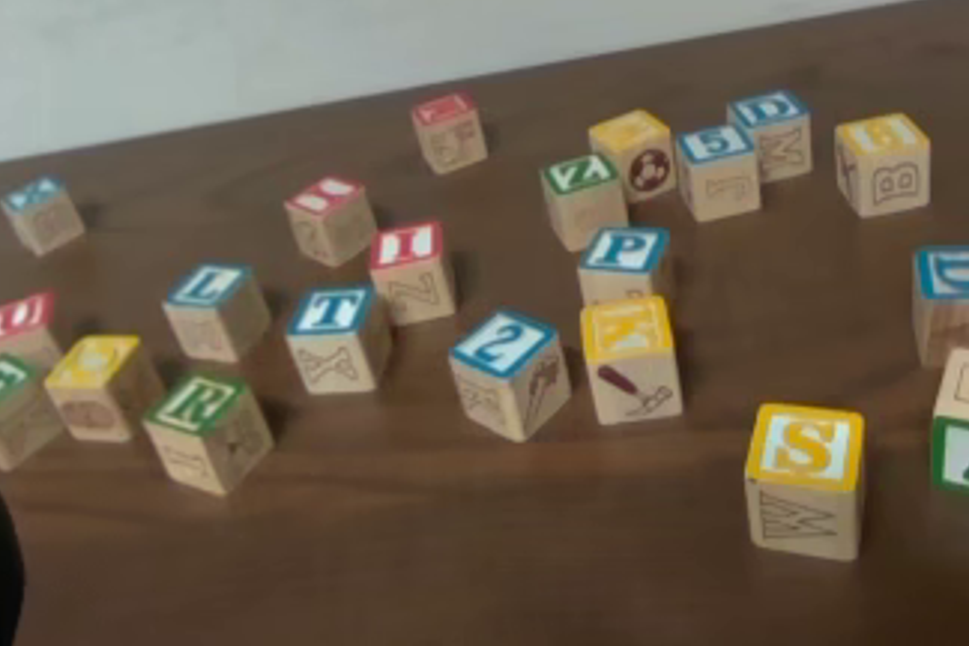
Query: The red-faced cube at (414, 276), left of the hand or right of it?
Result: left
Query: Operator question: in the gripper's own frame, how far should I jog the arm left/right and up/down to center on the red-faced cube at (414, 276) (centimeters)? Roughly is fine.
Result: left 3 and down 12
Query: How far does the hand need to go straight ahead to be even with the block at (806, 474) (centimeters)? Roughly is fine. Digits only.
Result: 14
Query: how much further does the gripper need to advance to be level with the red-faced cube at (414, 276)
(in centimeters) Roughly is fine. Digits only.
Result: 28
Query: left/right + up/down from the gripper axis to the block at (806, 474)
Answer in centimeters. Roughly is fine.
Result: right 9 and down 11
